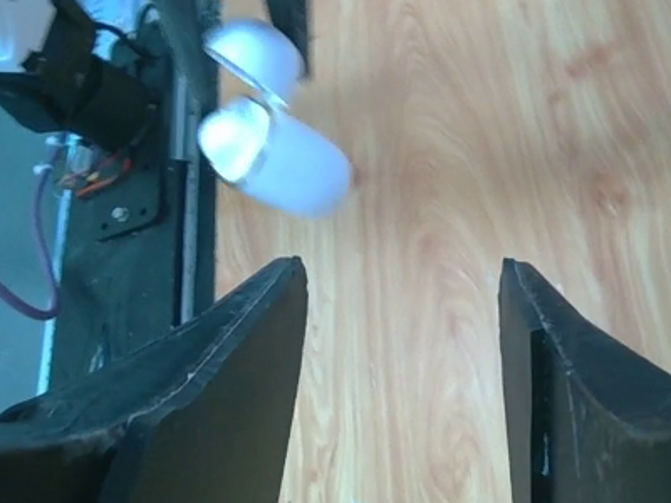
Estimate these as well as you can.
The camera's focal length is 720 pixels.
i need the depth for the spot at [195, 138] about 58.9 centimetres
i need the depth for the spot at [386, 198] about 46.1 centimetres
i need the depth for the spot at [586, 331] about 10.0 centimetres
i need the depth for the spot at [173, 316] about 53.1 centimetres
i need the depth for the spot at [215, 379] about 9.2 centimetres
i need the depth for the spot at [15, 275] about 64.2 centimetres
